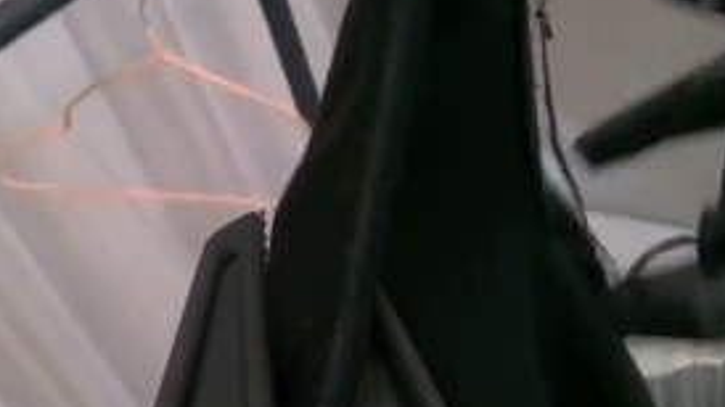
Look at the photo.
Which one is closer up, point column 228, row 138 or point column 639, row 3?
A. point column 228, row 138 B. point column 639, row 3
A
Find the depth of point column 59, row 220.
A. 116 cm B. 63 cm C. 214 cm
A
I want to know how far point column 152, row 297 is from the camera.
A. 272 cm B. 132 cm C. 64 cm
B
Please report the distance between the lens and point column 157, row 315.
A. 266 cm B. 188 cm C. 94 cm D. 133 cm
D
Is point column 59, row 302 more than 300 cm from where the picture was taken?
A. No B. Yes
A
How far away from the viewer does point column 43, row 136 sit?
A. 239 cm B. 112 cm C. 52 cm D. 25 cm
B
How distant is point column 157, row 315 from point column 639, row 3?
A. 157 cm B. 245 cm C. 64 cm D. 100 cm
D
